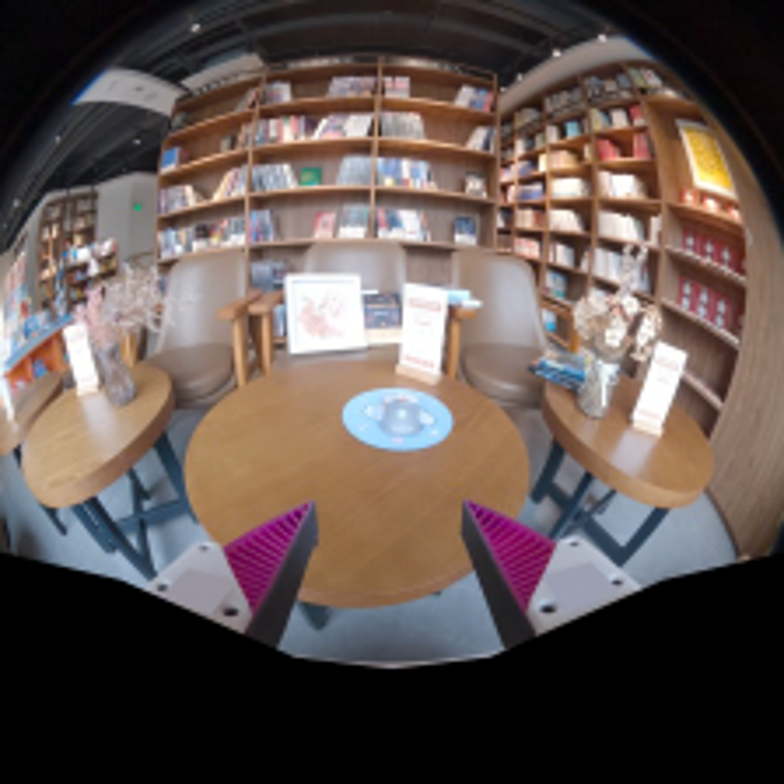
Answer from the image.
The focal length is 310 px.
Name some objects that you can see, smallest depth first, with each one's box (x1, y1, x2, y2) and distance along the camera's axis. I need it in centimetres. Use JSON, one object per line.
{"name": "blue round placemat", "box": [343, 388, 452, 452], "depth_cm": 56.4}
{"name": "glass vase", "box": [578, 357, 620, 420], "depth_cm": 57.7}
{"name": "white sign stand", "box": [396, 284, 448, 385], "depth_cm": 64.8}
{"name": "white framed picture", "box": [284, 273, 368, 354], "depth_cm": 106.4}
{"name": "brown leather chair", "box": [147, 252, 259, 410], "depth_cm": 112.9}
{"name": "brown leather chair", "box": [452, 248, 546, 406], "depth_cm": 125.1}
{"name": "book", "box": [298, 168, 322, 186], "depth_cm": 173.7}
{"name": "book", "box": [466, 172, 486, 200], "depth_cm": 175.3}
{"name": "book", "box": [340, 203, 371, 238], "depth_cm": 179.0}
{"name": "book", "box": [312, 210, 336, 238], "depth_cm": 195.1}
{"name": "book", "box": [455, 217, 476, 245], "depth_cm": 196.6}

